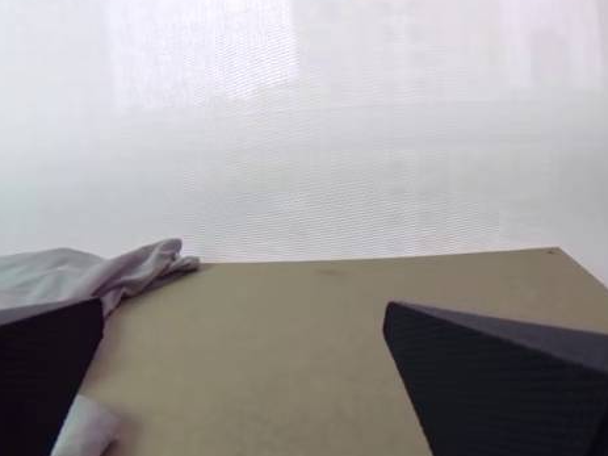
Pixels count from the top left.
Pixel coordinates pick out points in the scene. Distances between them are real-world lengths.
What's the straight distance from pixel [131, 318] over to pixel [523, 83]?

About 55.4 cm

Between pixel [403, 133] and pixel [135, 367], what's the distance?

About 41.1 cm

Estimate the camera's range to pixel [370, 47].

About 52.8 cm

